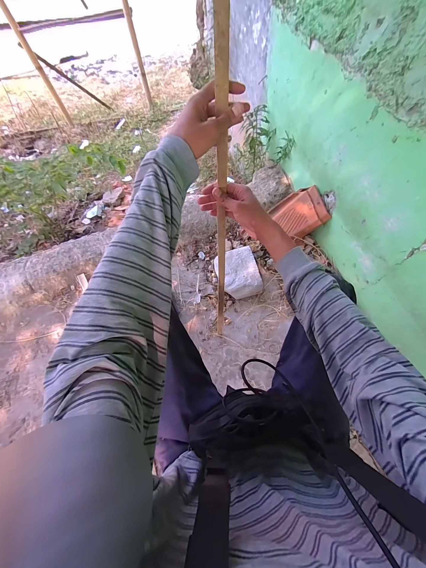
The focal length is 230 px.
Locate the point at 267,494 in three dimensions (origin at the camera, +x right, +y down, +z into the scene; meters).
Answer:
(0.086, 0.327, 0.360)

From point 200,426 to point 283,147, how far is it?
1.361 m

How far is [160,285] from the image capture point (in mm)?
316

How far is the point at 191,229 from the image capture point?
4.256ft

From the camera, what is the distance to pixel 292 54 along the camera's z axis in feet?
3.248

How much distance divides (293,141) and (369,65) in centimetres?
49.2

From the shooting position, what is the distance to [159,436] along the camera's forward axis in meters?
0.525

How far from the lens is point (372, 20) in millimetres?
629

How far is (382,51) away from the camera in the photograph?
2.039 ft

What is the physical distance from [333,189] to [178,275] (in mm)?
833

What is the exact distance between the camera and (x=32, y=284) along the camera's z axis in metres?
1.189

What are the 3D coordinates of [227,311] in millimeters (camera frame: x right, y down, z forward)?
(72, 132, 1108)

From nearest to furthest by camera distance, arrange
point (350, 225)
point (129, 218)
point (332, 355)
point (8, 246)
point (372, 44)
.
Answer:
1. point (129, 218)
2. point (332, 355)
3. point (372, 44)
4. point (350, 225)
5. point (8, 246)

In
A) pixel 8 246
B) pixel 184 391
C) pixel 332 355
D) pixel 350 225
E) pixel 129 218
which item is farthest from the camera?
pixel 8 246

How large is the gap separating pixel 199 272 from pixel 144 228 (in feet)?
3.033

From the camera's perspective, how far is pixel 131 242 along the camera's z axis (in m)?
0.292

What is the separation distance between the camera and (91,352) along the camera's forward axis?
0.832ft

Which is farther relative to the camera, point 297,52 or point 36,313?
point 36,313

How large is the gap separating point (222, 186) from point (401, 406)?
17.32 inches

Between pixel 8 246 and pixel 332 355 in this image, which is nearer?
pixel 332 355

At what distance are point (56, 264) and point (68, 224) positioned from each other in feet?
3.549

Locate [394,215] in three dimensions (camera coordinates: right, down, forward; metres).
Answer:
(0.595, -0.225, 0.726)

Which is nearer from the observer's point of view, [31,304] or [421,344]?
[421,344]
